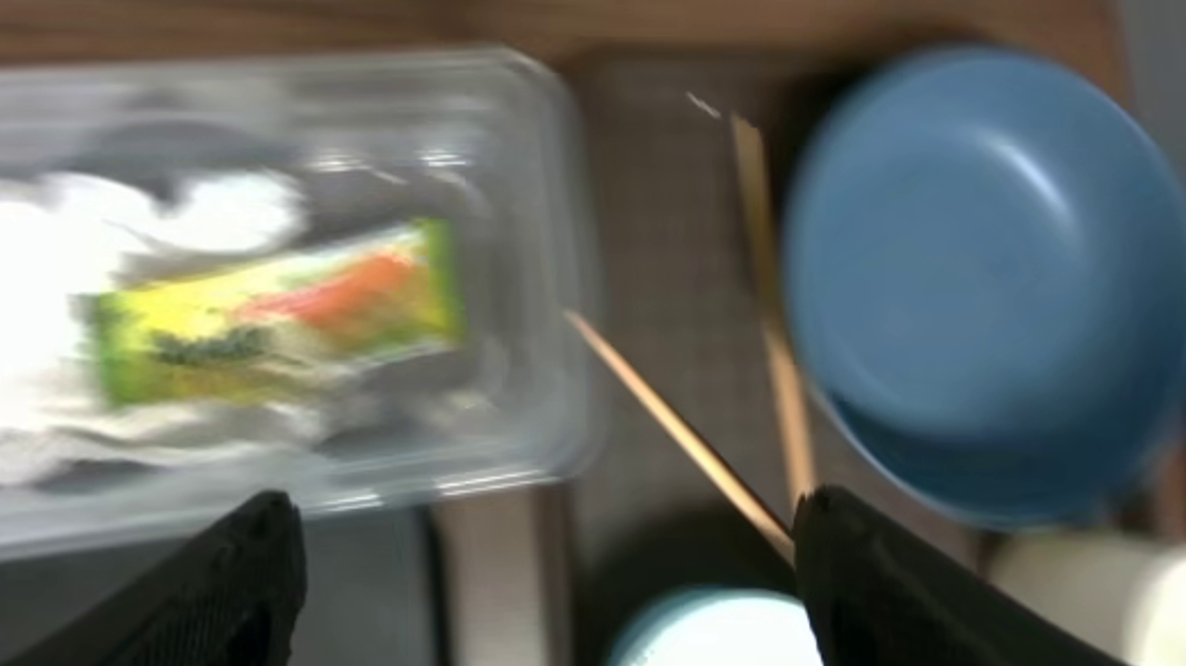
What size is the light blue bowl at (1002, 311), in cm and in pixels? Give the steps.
Physical size ≈ 20.3 cm
Edges: (874, 79), (1121, 491)
Size in pixels = √((1121 − 874)² + (491 − 79)²) = 480 px
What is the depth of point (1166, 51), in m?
0.374
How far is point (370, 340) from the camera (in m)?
0.289
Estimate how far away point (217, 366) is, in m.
0.269
